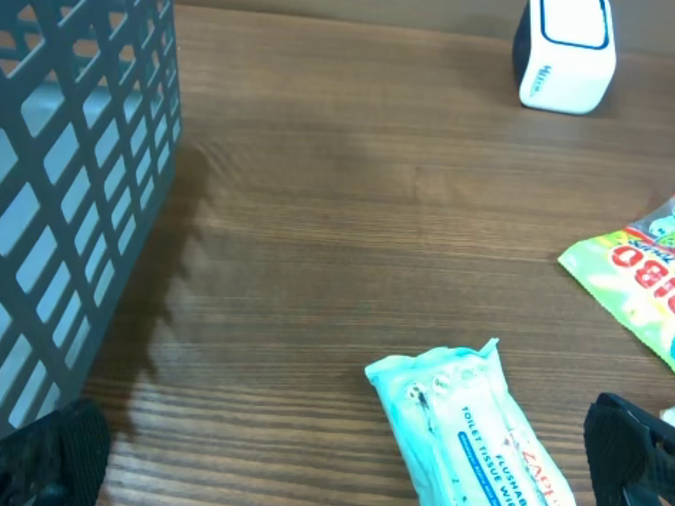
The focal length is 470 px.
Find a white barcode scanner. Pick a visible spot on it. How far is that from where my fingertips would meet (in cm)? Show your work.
Where the fingertips would meet: at (345, 421), depth ~ 9.5 cm
White barcode scanner: at (565, 59), depth ~ 46.6 cm
Ahead = object depth - fingertip depth = 46.6 - 9.5 = 37.1 cm
Right of the fingertips ~ 21.9 cm
Down from the fingertips ~ -23.5 cm
Distance = sqrt(ahead**2 + right**2 + down**2) = sqrt(37.1**2 + 21.9**2 + (-23.5)**2) = 49.1 cm
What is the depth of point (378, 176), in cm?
40.8
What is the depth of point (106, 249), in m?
0.245
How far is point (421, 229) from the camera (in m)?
0.374
